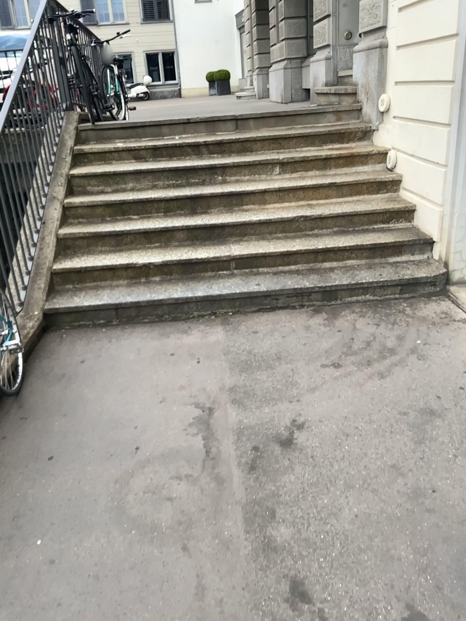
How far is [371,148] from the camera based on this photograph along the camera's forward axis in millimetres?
4633

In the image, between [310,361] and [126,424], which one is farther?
[310,361]

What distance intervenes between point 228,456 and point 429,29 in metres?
3.24

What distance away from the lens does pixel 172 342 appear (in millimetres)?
3312

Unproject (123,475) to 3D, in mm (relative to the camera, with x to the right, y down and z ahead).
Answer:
(-453, 719, 2174)

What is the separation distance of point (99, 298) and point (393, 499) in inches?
97.8

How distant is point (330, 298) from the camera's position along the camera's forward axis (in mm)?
3709

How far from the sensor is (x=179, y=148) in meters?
4.87

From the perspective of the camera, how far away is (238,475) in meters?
2.13

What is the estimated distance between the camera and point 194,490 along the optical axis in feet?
6.79

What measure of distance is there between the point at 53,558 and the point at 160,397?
1017 mm

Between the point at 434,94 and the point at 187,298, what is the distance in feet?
7.40

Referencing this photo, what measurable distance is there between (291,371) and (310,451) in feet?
2.26

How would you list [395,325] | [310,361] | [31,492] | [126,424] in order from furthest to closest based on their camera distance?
[395,325] → [310,361] → [126,424] → [31,492]

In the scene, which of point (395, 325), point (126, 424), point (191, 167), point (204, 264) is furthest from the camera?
point (191, 167)

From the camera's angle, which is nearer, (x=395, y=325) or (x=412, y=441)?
(x=412, y=441)

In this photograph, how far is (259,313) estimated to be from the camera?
3.63 metres

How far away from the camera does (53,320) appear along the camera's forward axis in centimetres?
368

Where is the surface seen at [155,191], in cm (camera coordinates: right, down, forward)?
(-66, -96, 447)

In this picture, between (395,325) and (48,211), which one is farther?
(48,211)

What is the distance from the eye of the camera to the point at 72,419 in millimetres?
2574

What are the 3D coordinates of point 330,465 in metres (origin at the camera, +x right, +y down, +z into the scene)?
(0.41, 0.67, 2.15)

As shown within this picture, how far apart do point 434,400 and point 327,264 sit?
1.53 metres
